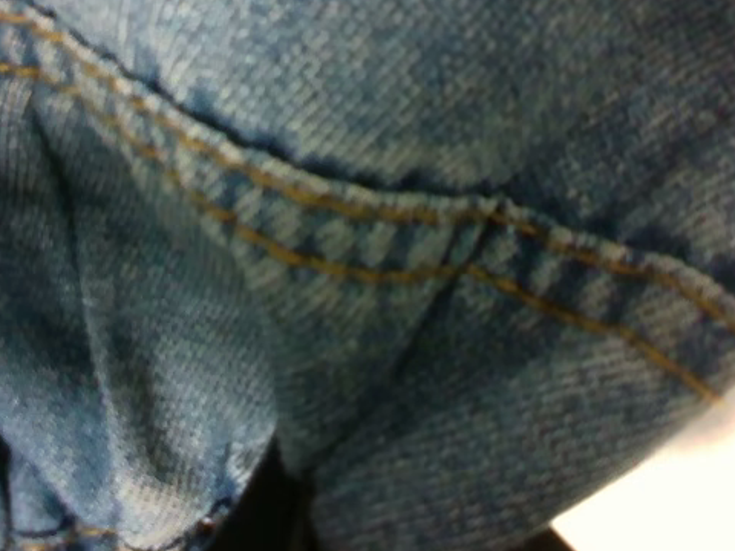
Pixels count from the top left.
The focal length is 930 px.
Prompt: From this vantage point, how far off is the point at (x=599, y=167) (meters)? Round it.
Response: Approx. 0.09 meters

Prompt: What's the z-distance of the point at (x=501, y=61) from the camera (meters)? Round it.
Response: Approx. 0.09 meters

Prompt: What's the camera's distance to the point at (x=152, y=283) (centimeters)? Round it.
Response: Approx. 11 centimeters

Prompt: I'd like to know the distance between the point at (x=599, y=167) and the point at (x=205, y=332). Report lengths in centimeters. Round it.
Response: Approx. 5 centimeters

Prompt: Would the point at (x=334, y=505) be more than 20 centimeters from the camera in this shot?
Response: No

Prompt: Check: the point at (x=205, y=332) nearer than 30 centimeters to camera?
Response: Yes

